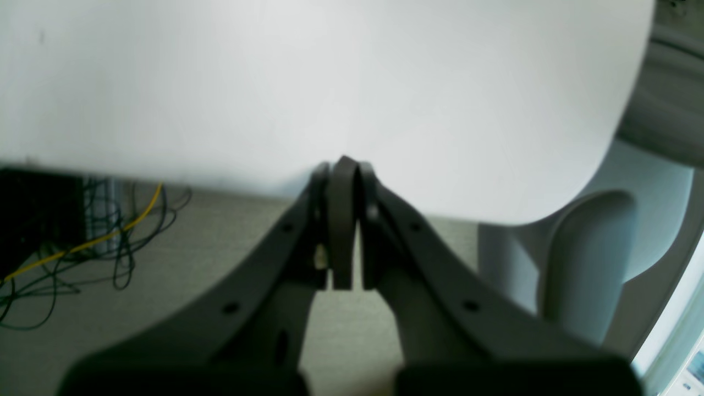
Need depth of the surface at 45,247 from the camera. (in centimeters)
68.1 centimeters
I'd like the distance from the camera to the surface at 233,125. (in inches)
5.3 inches
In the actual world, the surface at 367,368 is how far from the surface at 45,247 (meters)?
1.114 meters
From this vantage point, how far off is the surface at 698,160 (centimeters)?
23.3 centimeters
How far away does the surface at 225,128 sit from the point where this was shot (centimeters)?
13.5 centimeters
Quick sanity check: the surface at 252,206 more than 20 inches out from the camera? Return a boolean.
true
